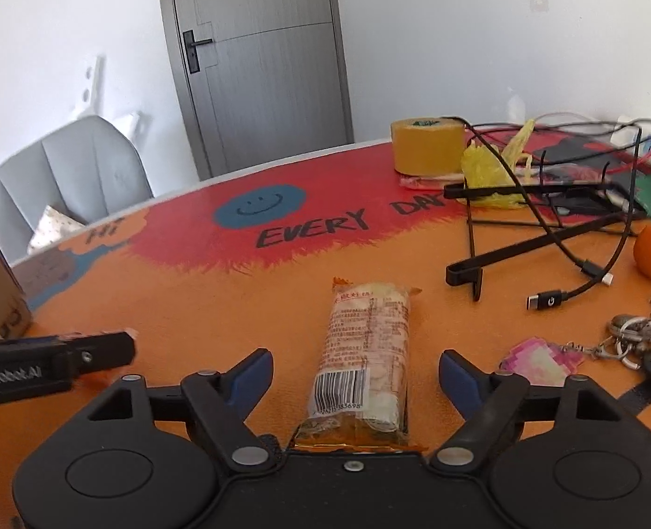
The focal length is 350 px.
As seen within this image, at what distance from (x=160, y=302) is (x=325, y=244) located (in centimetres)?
13.3

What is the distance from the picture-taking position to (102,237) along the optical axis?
37.0cm

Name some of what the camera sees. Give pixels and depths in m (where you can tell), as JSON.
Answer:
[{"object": "long clear-wrapped cracker packet", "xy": [367, 351]}, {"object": "bench", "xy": [260, 304], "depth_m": 0.221}]

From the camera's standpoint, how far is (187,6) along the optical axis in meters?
1.281

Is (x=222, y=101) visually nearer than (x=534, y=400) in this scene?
No

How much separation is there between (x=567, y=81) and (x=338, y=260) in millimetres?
599

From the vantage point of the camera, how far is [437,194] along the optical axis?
30.9 cm

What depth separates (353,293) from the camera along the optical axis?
0.531 feet

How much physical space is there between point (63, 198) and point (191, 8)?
121.5 centimetres

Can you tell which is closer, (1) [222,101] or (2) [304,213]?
(2) [304,213]

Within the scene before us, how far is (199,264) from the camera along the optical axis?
10.74 inches

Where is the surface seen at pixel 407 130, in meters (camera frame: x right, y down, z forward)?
(0.081, -0.136, 0.329)

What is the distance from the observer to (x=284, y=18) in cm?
144.7

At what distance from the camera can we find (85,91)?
4.258ft

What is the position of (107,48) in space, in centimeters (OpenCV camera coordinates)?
(-112.6, -108.4, 125.7)

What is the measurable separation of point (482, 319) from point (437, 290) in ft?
0.116

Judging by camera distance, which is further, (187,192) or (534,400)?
(187,192)

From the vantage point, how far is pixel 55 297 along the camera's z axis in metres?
0.277
